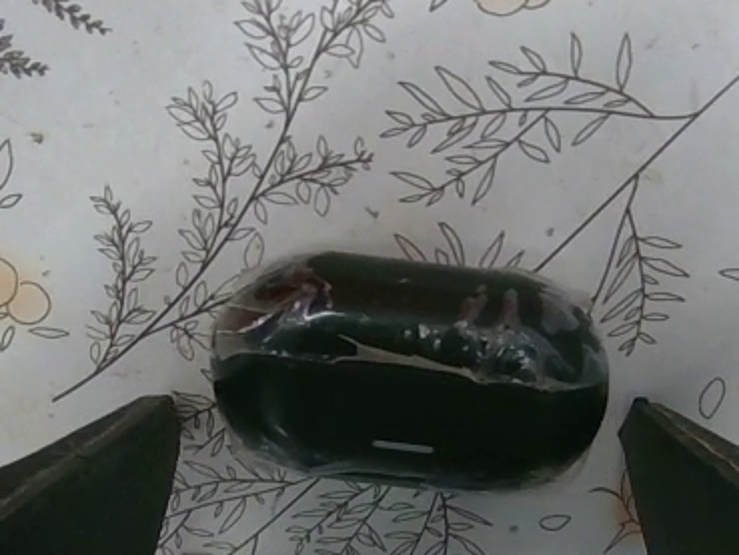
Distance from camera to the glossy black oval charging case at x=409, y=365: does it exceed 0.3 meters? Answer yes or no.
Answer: No
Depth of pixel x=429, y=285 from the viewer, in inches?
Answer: 4.9 inches
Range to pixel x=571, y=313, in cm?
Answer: 12.6 centimeters
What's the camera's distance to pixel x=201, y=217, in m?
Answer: 0.143 meters
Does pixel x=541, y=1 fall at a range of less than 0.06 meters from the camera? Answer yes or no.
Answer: No
